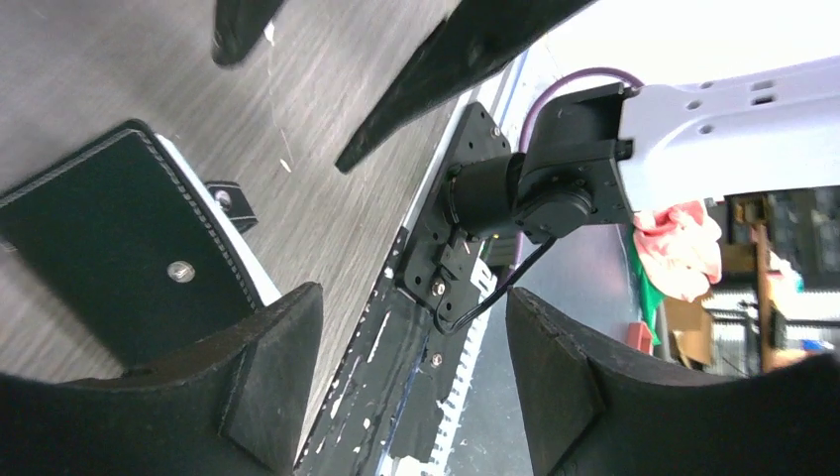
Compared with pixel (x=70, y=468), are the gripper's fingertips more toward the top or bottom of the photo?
Top

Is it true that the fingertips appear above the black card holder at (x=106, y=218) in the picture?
No

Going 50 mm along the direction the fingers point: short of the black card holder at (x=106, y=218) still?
No

